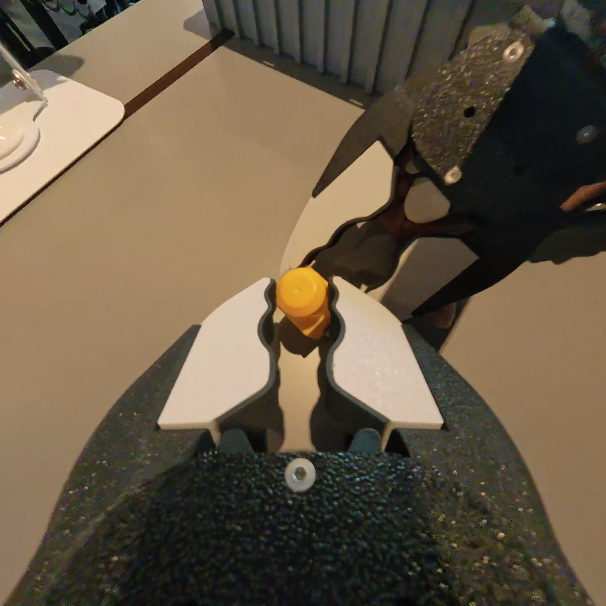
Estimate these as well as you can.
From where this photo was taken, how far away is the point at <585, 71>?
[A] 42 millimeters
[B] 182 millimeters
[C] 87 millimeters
[C] 87 millimeters
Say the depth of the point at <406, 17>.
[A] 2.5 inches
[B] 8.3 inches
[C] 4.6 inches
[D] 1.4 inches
[B] 8.3 inches
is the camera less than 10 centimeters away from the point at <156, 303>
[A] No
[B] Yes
[A] No
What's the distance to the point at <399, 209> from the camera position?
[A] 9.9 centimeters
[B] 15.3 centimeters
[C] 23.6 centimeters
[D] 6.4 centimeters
[B] 15.3 centimeters
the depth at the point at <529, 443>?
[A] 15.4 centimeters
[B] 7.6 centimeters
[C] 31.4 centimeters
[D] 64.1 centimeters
[A] 15.4 centimeters
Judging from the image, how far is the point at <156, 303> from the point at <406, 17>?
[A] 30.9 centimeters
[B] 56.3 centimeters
[A] 30.9 centimeters
